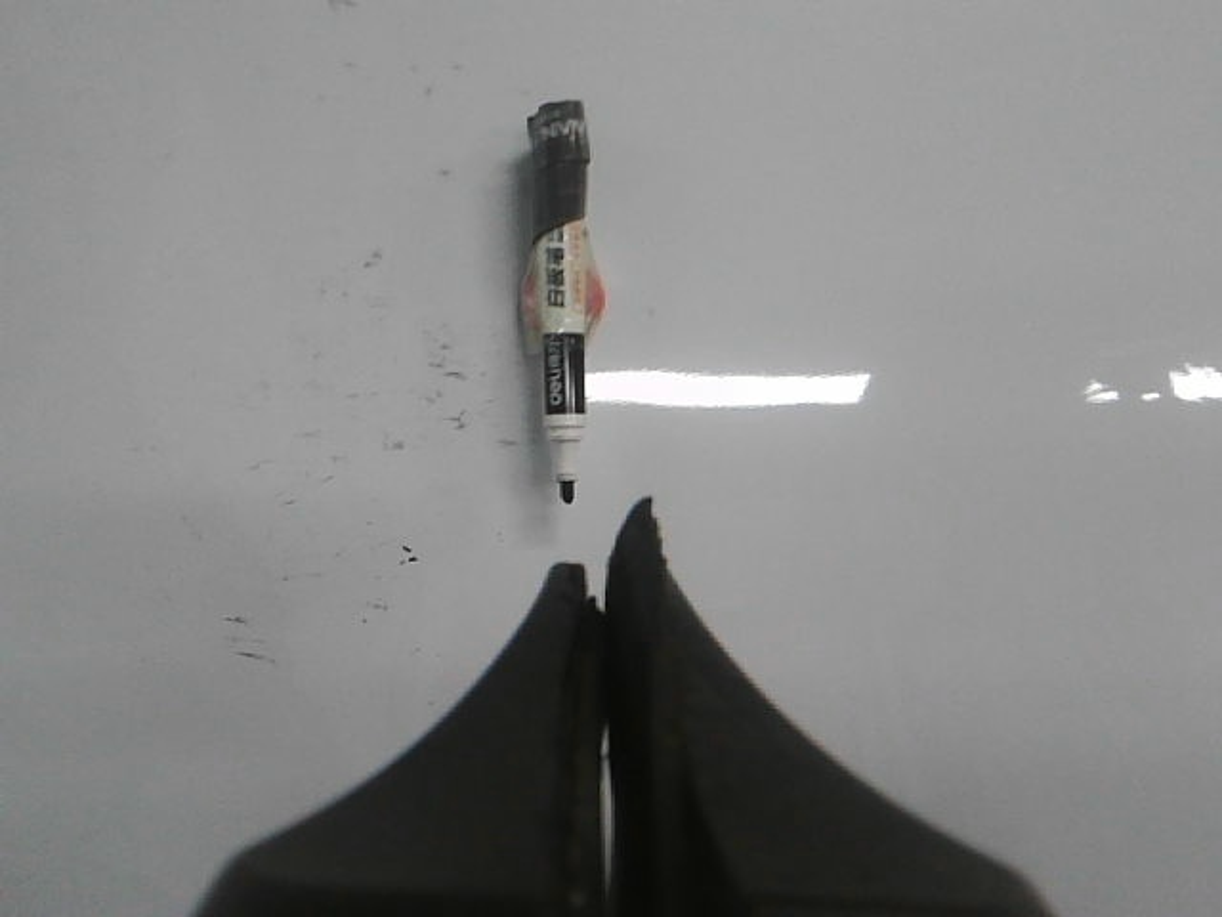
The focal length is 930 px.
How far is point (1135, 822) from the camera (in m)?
0.351
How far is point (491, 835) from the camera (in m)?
0.061
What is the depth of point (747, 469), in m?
0.344
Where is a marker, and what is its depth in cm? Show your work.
Pixel: (558, 287)
Endpoints: (562, 102), (562, 501)
Size in pixels = 501 - 102 = 399 px
Physical size ~ 13.4 cm
Distance from the camera = focal length * physical size / size in pixels = 930 * 13.4 / 399 = 31.2 cm
